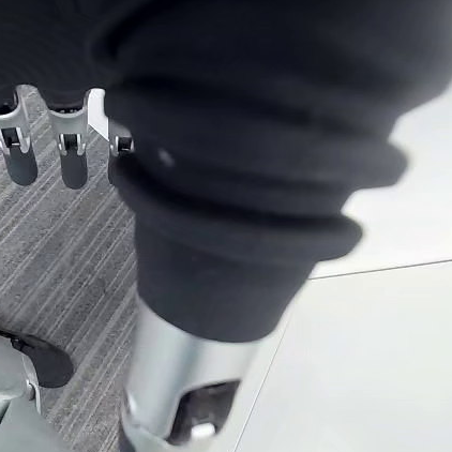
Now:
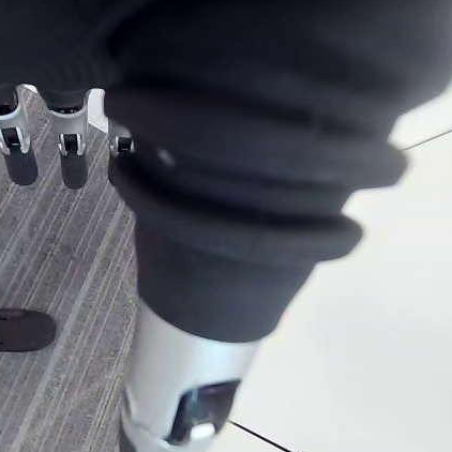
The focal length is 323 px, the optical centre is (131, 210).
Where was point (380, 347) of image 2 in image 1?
[403, 438]
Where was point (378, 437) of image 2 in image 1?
out of view
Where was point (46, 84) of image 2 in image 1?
on the gripper
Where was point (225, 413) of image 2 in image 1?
on the gripper
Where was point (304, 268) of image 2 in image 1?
on the gripper
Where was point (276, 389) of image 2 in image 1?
out of view
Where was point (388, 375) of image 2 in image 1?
out of view
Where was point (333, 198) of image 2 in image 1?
on the gripper
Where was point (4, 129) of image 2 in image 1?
on the gripper
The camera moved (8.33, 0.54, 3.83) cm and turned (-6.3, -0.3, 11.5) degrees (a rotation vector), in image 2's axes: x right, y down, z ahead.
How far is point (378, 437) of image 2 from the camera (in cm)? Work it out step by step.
Same point in image 1: out of view, so can't triangulate
Depth by eye ≈ 28.9 cm
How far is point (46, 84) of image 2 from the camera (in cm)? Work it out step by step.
Same point in image 1: it moves with the camera, so can't triangulate
Depth by eye ≈ 8.5 cm
